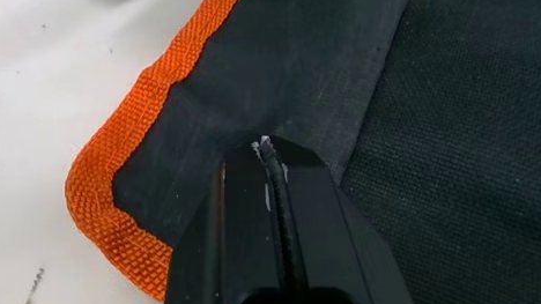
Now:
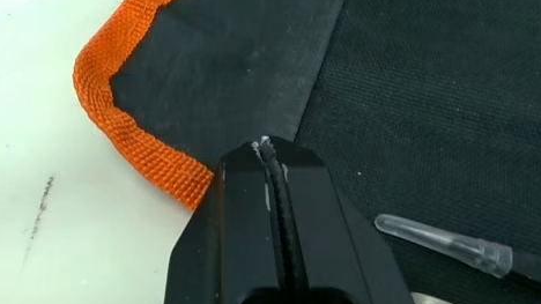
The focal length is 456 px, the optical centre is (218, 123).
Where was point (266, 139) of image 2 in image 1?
on the gripper
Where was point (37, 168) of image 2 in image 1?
[28, 256]
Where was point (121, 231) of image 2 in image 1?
out of view
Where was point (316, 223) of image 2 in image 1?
on the gripper
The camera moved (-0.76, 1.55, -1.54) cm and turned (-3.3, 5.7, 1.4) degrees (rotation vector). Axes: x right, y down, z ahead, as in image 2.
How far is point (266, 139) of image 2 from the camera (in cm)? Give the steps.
In image 1: it moves with the camera, so can't triangulate
Depth by eye ≈ 9.7 cm
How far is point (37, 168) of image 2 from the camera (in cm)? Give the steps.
In image 1: (28, 256)
Lens distortion: small
Corrected for the turn = (28, 256) rotated by (3.3, -5.7, -1.4) degrees = (-21, 239)
Parallax in y = 239 − 168 = 71 px
Pixels from centre = 239 − 123 = 116 px
Depth = (focal length × move down − pixels from centre × move ahead) ÷ parallax = (456 × 1.55 − 116 × (-1.54)) ÷ 71 = (706.8 − (-178.64)) ÷ 71 = 885.44 ÷ 71 = 12.5 cm
